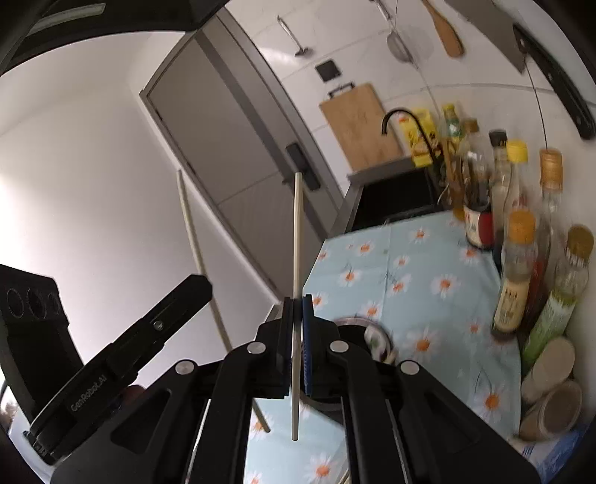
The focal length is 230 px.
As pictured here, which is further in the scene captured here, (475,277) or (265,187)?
(265,187)

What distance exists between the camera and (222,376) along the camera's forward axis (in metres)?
0.063

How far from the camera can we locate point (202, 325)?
4.712 feet

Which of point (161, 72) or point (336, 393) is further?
point (161, 72)

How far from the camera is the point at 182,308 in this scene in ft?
0.362

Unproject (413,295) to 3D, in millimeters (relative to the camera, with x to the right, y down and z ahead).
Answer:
(225, 93, 393)

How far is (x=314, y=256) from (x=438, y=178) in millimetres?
983

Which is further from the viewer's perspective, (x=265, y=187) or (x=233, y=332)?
(x=233, y=332)

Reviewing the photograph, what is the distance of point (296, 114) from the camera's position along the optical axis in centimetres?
97.4

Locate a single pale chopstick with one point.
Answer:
[296, 230]

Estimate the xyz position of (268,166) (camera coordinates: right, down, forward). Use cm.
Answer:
(-15.5, -45.0, 123.2)

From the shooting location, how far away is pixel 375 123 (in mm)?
848

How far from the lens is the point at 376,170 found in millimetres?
967

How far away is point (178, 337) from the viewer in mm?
1265

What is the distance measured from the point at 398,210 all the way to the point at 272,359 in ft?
3.425

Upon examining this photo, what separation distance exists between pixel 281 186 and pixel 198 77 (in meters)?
0.858

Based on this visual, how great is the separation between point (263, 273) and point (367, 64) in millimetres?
1610

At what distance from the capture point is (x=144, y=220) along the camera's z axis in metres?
1.208
